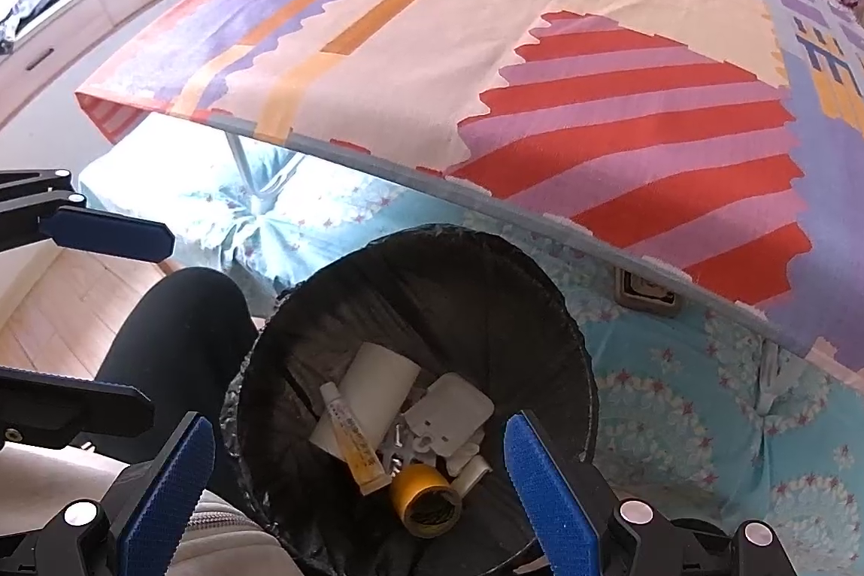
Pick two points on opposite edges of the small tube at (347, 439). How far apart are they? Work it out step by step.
Real size: about 8.0 cm
Edges: (325, 403), (379, 489)
Size in the image = sqrt((379 - 325)^2 + (489 - 403)^2) = 102 px
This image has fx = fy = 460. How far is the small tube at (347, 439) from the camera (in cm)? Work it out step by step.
Depth = focal length * real size / size in the image = 460 * 8.0 / 102 = 36.1 cm
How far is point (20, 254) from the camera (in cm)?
125.5
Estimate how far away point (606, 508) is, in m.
0.07
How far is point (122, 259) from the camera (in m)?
1.27
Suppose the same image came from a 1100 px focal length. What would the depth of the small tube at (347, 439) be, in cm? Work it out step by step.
Depth = focal length * real size / size in the image = 1100 * 8.0 / 102 = 86.3 cm
